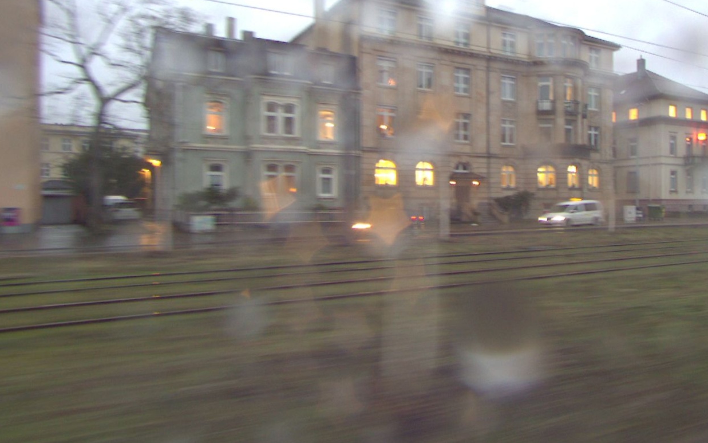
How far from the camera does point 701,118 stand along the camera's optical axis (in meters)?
59.9

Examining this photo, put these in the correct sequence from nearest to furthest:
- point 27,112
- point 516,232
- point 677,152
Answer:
point 516,232 → point 27,112 → point 677,152

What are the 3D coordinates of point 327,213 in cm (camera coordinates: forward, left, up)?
(3708, 171, 51)

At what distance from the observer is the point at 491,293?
858cm

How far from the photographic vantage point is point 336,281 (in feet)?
33.6

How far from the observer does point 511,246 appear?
53.5ft

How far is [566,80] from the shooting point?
48.7 m

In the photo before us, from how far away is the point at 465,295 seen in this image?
854 cm

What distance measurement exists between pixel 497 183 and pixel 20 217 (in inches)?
1340

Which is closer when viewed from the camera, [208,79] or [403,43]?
[403,43]

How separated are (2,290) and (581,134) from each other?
5084 centimetres

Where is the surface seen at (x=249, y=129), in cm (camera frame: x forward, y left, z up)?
(3676, 670, 571)

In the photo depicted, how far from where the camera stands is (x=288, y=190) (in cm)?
3775

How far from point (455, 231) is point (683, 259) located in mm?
11917

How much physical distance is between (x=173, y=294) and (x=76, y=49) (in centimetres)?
2685

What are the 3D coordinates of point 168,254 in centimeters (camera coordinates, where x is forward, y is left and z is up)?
(1580, 499, -84)

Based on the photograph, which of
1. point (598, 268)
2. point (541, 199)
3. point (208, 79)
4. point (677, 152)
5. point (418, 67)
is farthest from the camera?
point (677, 152)

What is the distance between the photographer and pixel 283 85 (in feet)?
123

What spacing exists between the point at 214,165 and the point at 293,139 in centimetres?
536

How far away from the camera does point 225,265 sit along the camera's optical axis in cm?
1313

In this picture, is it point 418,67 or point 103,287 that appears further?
point 103,287

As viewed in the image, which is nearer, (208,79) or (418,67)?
(418,67)

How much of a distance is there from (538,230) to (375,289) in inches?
627
